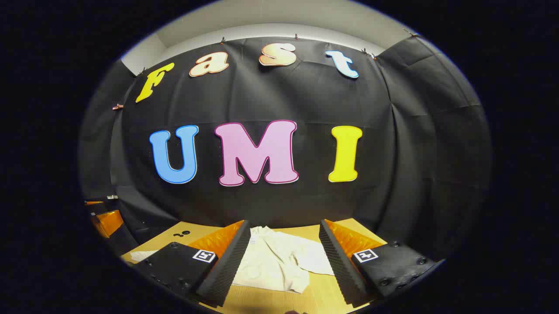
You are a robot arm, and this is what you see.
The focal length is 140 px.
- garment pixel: column 275, row 261
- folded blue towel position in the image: Not found.
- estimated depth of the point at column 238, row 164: 64.3 cm.
